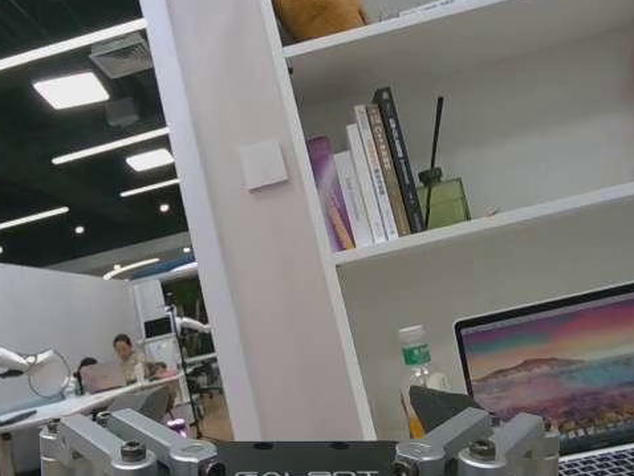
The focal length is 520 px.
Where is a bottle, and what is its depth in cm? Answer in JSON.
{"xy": [422, 374], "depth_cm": 80.8}
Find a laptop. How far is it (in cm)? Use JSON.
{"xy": [593, 361], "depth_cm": 65.1}
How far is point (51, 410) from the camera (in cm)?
343.9
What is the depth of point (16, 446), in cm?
429.1
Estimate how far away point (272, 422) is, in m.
1.068
